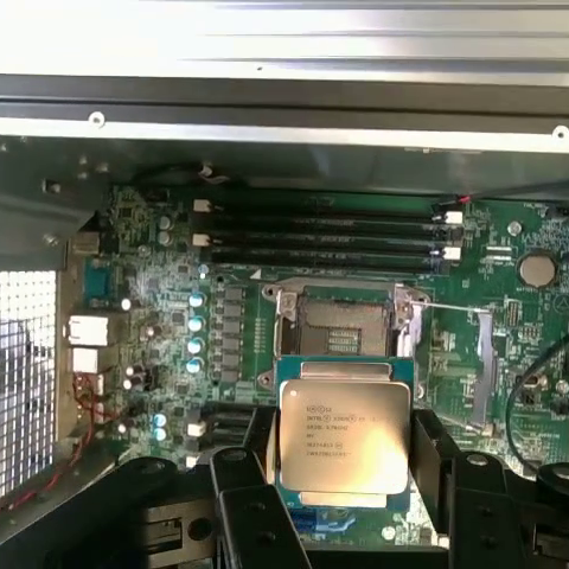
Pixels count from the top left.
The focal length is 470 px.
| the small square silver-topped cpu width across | 3.8 cm. |
